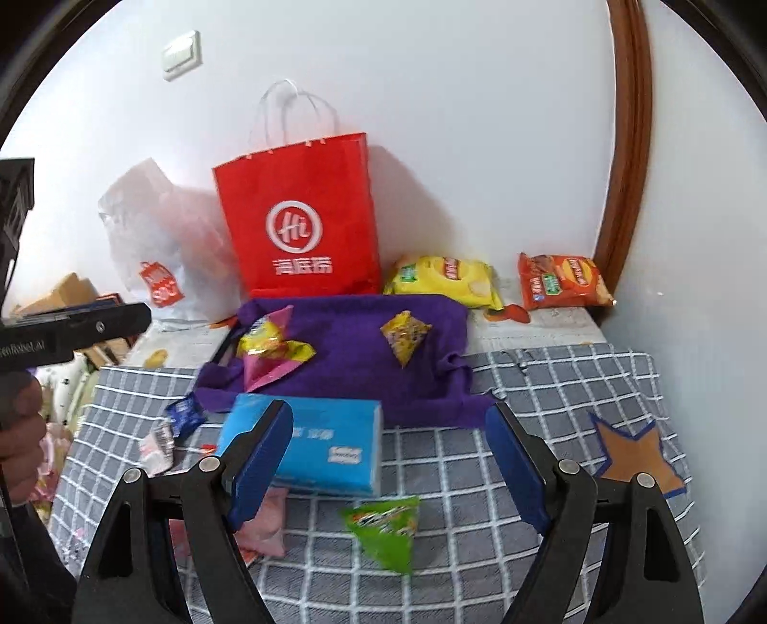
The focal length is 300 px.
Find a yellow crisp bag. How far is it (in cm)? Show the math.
Location: (461, 280)
Endpoints: (396, 273), (493, 287)
Span in the image = √((493 − 396)² + (287 − 273)²) = 98 px
Actual span ≈ 16.4 cm
Distance from the camera = focal length × actual span ÷ span in the image = 300 × 16.4 ÷ 98 = 50.2 cm
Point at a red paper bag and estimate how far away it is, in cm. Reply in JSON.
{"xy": [296, 204], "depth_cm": 37.4}
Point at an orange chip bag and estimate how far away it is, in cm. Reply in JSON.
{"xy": [552, 280], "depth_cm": 46.4}
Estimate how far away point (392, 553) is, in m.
0.18
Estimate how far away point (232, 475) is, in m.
0.06
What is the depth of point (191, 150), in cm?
38.0
